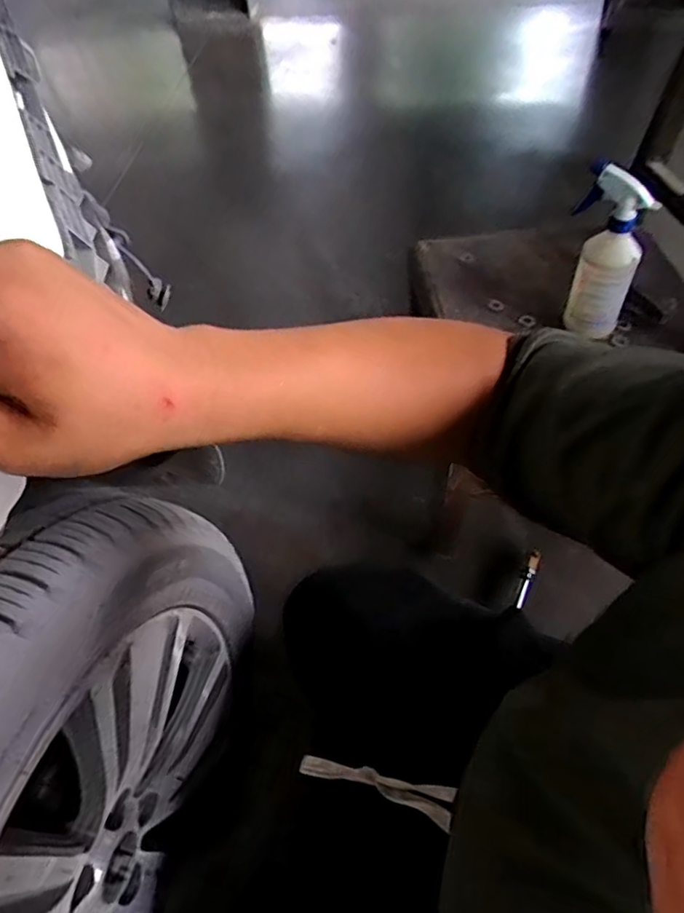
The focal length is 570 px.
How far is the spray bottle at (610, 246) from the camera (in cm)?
73.8
